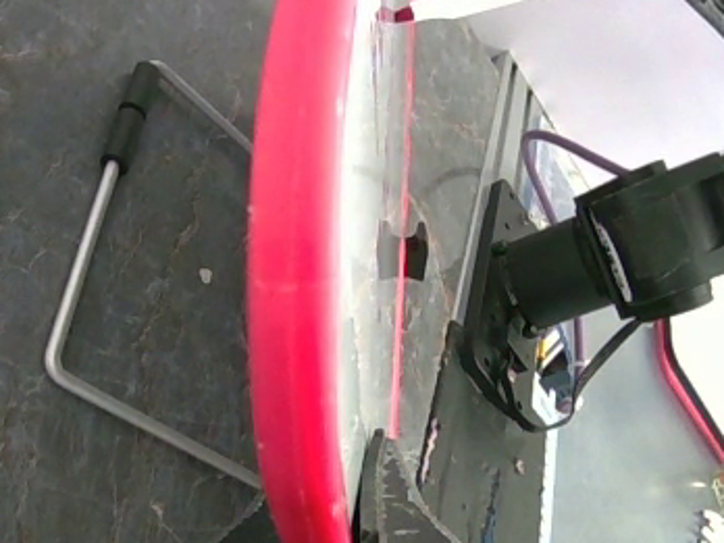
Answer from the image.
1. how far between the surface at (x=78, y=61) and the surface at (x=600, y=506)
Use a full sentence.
The Euclidean distance from the surface at (x=78, y=61) to the surface at (x=600, y=506) measures 0.460 meters.
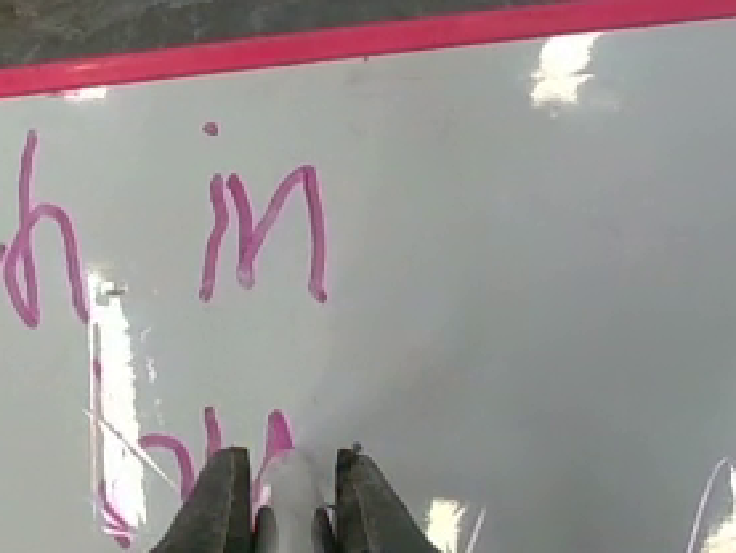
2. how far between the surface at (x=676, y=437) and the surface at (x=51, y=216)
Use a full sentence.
The Euclidean distance from the surface at (x=676, y=437) to the surface at (x=51, y=216) measures 0.131 meters.
